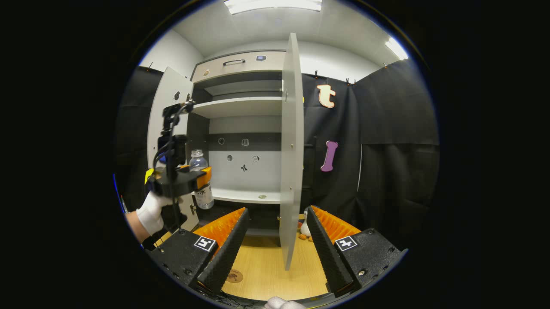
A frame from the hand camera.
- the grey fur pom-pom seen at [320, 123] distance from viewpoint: no grey fur pom-pom visible
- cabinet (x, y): [240, 128]
